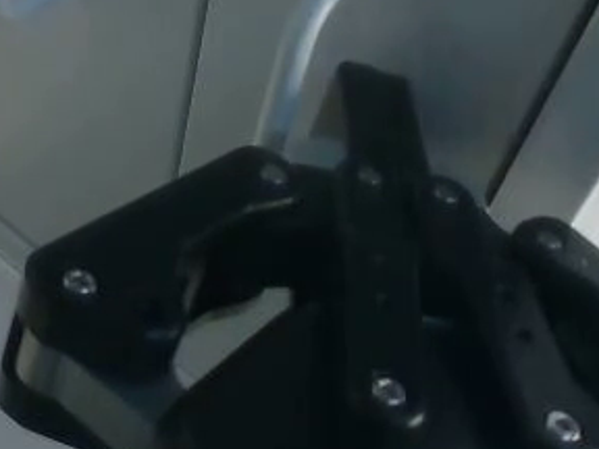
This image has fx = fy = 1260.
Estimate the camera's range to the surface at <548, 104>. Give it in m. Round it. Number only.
0.23
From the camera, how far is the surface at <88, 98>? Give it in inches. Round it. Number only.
13
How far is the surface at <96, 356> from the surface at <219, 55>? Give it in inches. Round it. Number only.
6
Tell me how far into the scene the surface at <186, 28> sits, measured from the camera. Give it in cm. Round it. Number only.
29
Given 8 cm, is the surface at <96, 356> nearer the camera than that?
no
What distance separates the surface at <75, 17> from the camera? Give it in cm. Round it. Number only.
31
